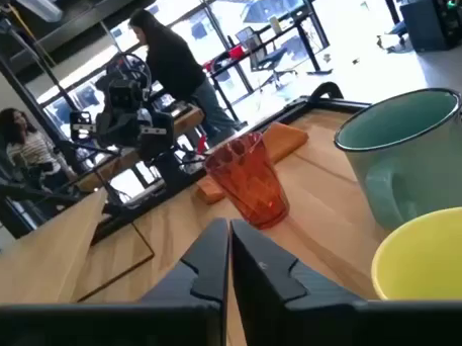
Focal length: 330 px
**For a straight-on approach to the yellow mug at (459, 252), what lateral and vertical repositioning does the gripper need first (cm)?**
right 14.0 centimeters and down 5.4 centimeters

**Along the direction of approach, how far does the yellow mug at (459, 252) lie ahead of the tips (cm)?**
7.0 centimeters

